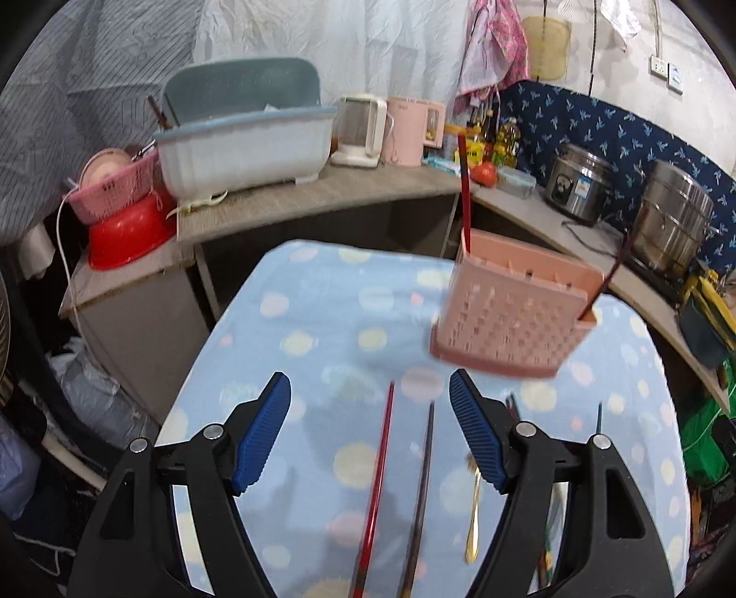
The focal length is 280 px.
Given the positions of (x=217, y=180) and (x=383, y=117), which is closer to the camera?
(x=217, y=180)

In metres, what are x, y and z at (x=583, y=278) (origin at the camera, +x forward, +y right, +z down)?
(0.268, 0.260, -0.024)

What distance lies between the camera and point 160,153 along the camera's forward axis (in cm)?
38.9

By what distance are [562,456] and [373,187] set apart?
653mm

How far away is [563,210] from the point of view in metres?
0.800

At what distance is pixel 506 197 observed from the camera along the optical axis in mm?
831

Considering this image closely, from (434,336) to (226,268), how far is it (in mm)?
457

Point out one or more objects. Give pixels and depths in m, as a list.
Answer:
- table (322, 322): 0.361 m
- pink perforated plastic utensil holder (514, 313): 0.256 m
- small gold metal spoon (474, 515): 0.192 m
- dark brown chopstick (422, 497): 0.208 m
- pink kettle (407, 133): 0.768 m
- long red chopstick (379, 482): 0.219 m

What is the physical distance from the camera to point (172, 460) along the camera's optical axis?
0.061 metres

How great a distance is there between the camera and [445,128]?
3.058ft

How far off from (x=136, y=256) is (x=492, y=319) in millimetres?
678

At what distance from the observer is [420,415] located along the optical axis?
276 millimetres

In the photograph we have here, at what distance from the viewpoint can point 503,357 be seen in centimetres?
30.1

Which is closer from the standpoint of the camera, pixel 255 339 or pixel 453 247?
pixel 255 339

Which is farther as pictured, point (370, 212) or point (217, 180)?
point (370, 212)

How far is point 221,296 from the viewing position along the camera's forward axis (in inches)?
23.00

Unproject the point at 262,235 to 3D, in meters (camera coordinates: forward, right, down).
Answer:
(0.560, -0.222, -0.134)

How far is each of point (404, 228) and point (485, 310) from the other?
862 mm
